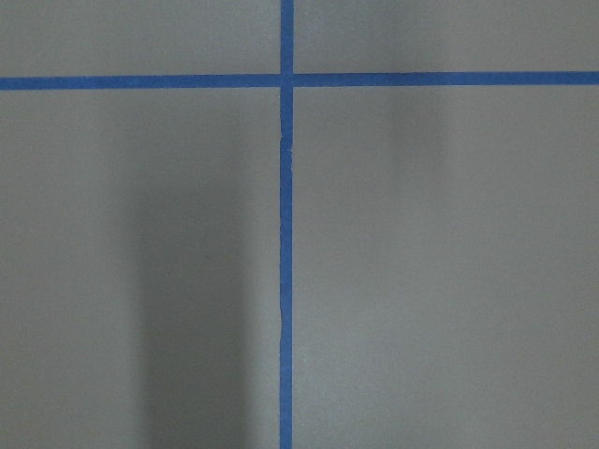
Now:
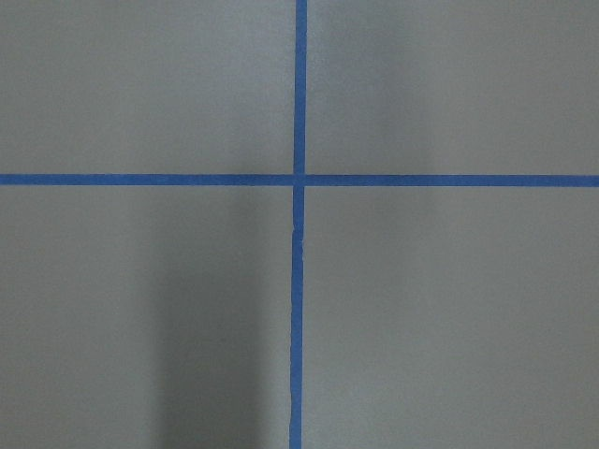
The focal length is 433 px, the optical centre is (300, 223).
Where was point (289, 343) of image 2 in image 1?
[278, 260]
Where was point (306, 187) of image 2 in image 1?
[295, 88]
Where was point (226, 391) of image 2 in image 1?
[213, 310]
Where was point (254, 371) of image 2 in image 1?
[241, 290]
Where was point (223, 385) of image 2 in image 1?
[209, 304]
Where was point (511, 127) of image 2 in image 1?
[528, 16]
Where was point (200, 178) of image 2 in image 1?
[175, 79]
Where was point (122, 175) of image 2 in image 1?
[87, 77]
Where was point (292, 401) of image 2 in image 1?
[282, 320]
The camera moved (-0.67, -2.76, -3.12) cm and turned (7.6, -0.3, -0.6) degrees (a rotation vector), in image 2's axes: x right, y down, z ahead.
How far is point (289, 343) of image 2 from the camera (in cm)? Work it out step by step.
Same point in image 1: (278, 260)
Lens distortion: small
With the camera's turn undone = (278, 260) rotated by (-7.6, 0.3, 0.6) degrees = (279, 319)
Parallax in y = 319 - 343 = -24 px
Pixels from centre = 319 - 223 = 96 px
Depth = (focal length * move down - pixels from centre * move ahead) / parallax = (433 * (-2.76) - 96 * (-3.12)) / (-24) = (-1195.08 - (-299.52)) / (-24) = -895.56 / (-24) = 37.3 cm
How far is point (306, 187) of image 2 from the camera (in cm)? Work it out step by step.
Same point in image 1: (295, 88)
Lens distortion: small
With the camera's turn undone = (295, 88) rotated by (-7.6, 0.3, 0.6) degrees = (298, 149)
Parallax in y = 149 - 187 = -38 px
Pixels from centre = 149 - 223 = -74 px
Depth = (focal length * move down - pixels from centre * move ahead) / parallax = (433 * (-2.76) - (-74) * (-3.12)) / (-38) = (-1195.08 - 230.88) / (-38) = -1425.96 / (-38) = 37.5 cm
